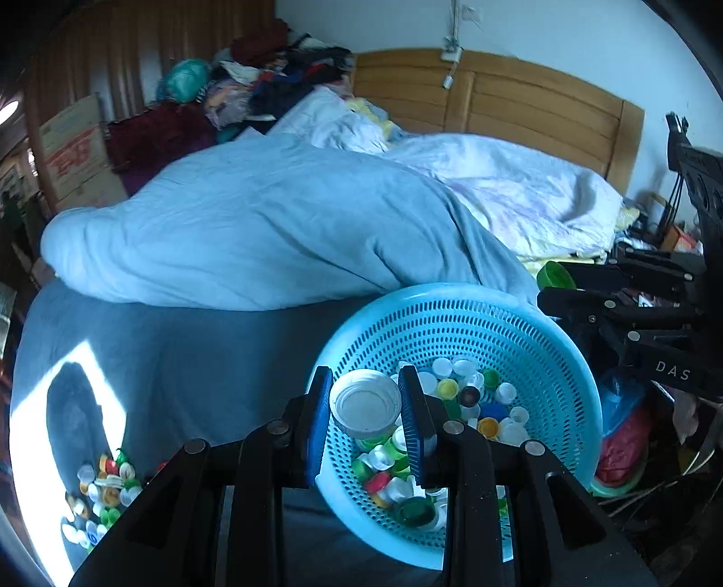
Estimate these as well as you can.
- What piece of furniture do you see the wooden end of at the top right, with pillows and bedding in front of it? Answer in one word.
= Bed
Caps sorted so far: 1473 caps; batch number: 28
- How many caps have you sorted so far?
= 1473 caps
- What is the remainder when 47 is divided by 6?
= The remainder is 5
- Please identify which of the bed at (190, 352) and the rumpled pale blue duvet at (271, 235) is nearest the camera.
= bed
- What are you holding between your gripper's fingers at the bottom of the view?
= A white bottle cap
- If you measured from the camera, how much farther would the wooden headboard at (520, 104) be than the white cap at (365, 407)? [mm] Digits only.
= 600
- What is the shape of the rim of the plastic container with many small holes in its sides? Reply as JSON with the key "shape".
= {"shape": "round"}
